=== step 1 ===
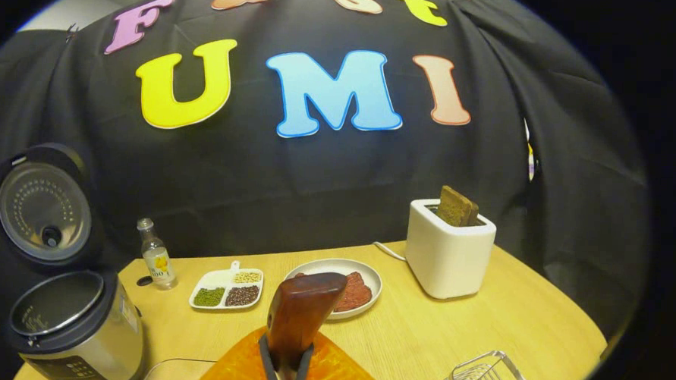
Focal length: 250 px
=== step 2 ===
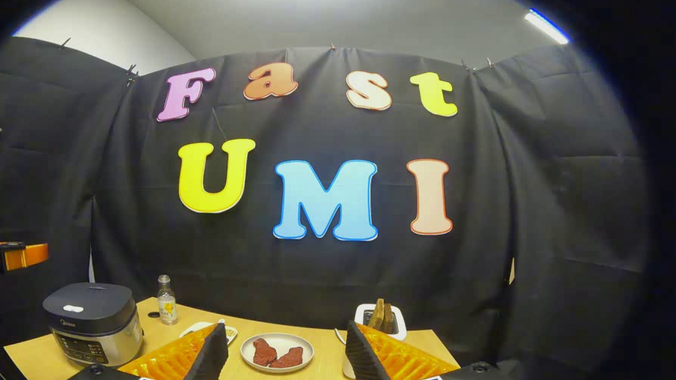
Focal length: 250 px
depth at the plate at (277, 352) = 0.50 m
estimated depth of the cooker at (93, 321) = 0.21 m
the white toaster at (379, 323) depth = 0.45 m
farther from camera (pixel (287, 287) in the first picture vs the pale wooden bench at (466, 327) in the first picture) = the pale wooden bench at (466, 327) in the first picture
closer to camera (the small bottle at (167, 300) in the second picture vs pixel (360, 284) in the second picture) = the small bottle at (167, 300) in the second picture
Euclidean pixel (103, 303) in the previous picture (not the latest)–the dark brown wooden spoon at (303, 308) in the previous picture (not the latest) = 0.31 m
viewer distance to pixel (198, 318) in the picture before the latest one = 0.34 m
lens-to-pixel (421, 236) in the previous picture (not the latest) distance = 0.49 m
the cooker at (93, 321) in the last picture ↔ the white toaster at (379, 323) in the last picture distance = 0.62 m
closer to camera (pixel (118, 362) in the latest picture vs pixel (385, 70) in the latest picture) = pixel (118, 362) in the latest picture
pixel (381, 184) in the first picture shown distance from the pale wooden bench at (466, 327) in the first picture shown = 0.49 m
